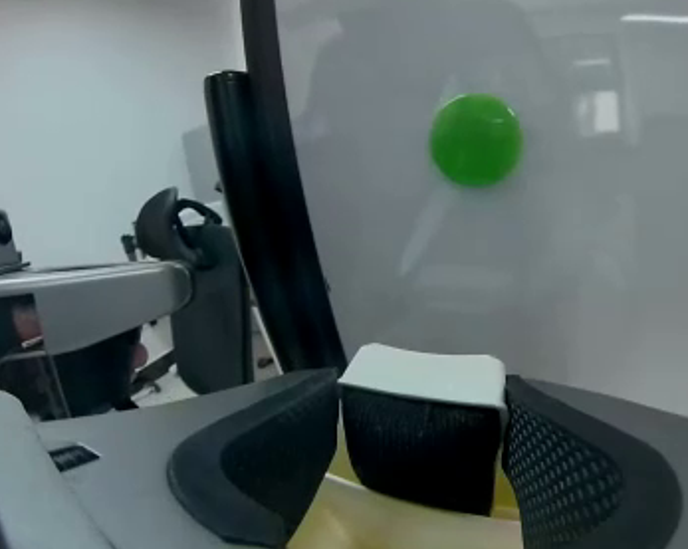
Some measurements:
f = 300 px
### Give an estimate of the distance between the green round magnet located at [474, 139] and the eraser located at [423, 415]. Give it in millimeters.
about 90mm

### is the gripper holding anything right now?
Yes, it's holding a block with a white top and a dark fuzzy-looking front between its fingers.

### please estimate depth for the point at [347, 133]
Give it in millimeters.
about 109mm

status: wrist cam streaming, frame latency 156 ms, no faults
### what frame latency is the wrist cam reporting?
156 ms

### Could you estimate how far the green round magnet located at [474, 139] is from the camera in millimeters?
about 85mm

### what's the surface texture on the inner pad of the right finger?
a mesh of small bumps or holes

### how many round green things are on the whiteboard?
There is one.

